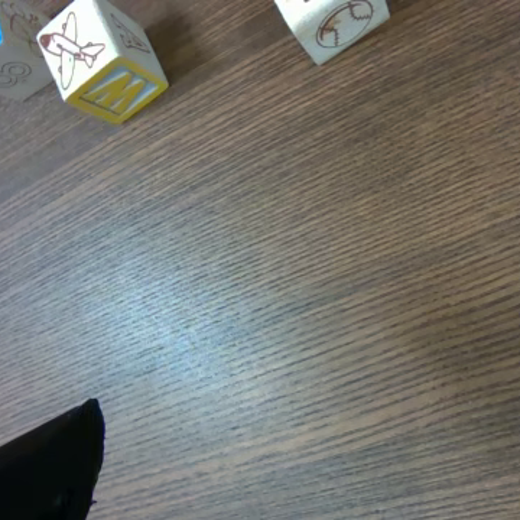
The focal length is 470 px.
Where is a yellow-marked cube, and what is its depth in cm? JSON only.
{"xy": [97, 49], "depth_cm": 17.0}
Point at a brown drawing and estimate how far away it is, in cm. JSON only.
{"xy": [344, 23], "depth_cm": 15.8}
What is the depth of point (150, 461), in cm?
19.1
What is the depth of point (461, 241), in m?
0.157
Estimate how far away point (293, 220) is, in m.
0.176
